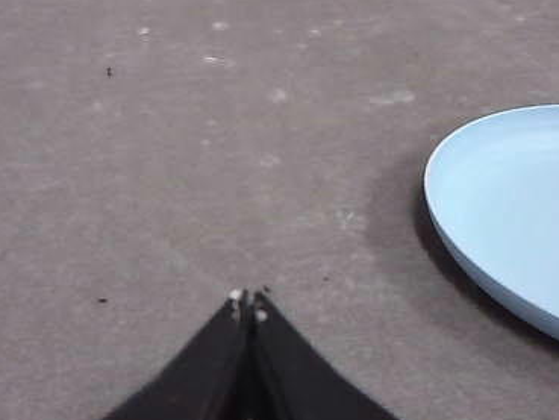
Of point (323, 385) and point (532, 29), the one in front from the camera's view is point (323, 385).
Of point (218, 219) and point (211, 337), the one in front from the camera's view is point (211, 337).
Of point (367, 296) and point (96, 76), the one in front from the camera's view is point (367, 296).
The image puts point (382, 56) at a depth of 0.540 m.
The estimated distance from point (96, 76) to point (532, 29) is 0.367 m.
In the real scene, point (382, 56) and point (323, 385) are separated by 0.474 m, point to point.
